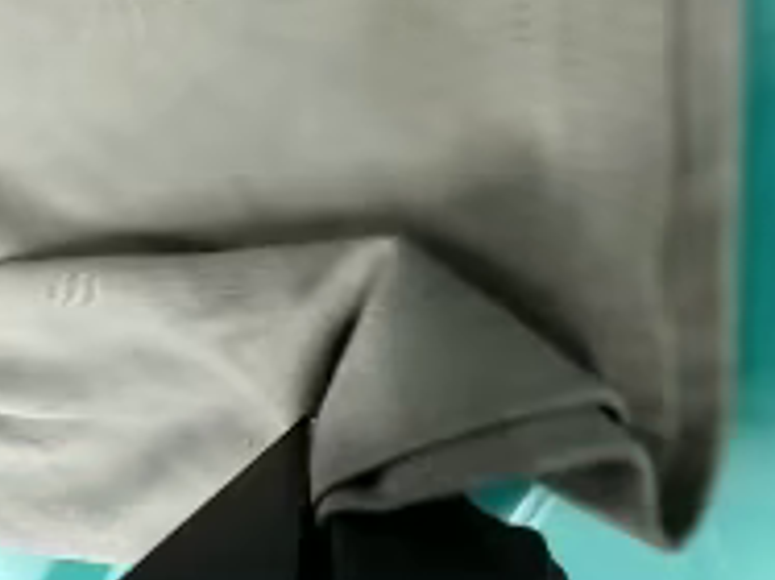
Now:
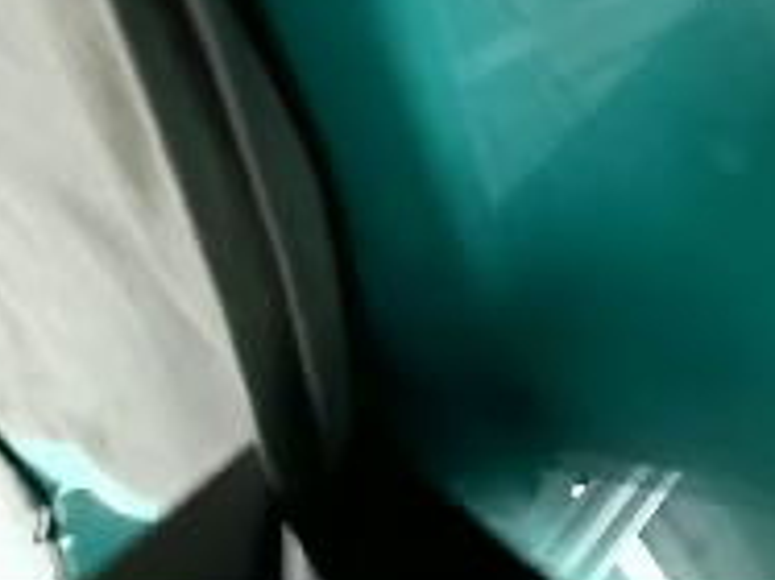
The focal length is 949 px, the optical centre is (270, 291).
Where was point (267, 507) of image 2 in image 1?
on the gripper
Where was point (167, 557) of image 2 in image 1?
on the gripper
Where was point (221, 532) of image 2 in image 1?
on the gripper
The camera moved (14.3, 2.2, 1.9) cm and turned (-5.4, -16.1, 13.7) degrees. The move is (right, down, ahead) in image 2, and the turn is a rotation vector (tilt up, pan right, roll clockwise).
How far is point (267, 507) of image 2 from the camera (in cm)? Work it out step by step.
Match in image 1: it moves with the camera, so can't triangulate
Estimated depth ≈ 13.0 cm
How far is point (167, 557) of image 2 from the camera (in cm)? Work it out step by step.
Match in image 1: it moves with the camera, so can't triangulate
Estimated depth ≈ 11.2 cm
